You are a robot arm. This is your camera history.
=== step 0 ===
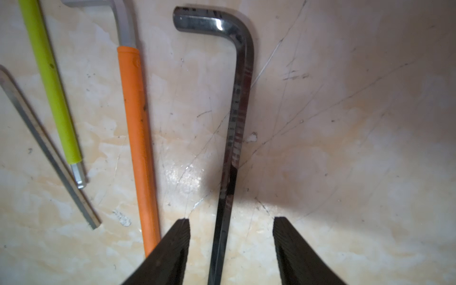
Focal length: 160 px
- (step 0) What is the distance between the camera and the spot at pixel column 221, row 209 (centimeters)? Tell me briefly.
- Close to 11.3 cm.
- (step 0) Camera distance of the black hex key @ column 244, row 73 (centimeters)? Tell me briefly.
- About 9.4 cm from the camera.
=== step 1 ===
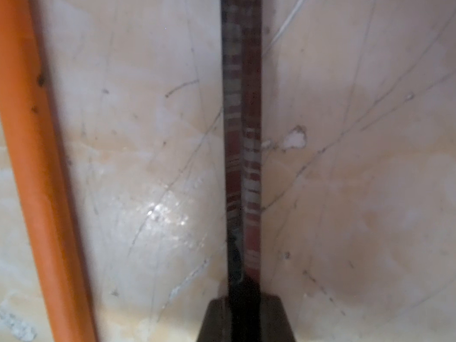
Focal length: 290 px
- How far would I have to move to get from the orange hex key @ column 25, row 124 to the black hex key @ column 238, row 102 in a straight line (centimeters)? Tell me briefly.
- Roughly 5.8 cm in a straight line.
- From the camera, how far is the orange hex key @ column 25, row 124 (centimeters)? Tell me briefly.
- The depth is 8.0 cm.
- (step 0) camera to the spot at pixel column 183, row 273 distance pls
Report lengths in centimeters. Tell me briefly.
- Roughly 9.1 cm from the viewpoint.
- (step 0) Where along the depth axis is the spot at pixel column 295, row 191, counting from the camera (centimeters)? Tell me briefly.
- 11.2 cm.
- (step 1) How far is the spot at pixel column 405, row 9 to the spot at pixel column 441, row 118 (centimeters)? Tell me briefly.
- 2.9 cm or so.
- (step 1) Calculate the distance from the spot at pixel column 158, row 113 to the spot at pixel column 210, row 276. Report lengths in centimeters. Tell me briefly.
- Looks like 5.2 cm.
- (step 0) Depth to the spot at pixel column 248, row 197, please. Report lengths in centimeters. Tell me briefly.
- Close to 11.6 cm.
